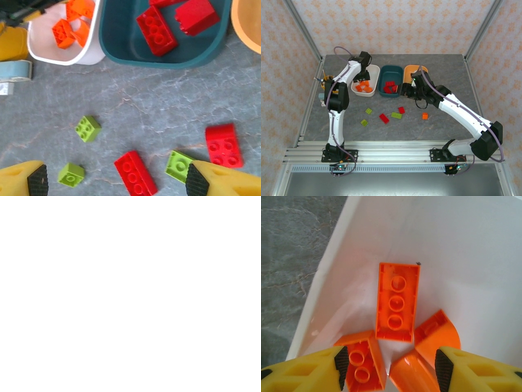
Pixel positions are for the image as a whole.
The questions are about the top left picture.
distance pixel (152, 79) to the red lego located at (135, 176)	13.8 cm
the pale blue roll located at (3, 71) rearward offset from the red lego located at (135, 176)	14.4 cm
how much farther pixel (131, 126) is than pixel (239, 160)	9.5 cm
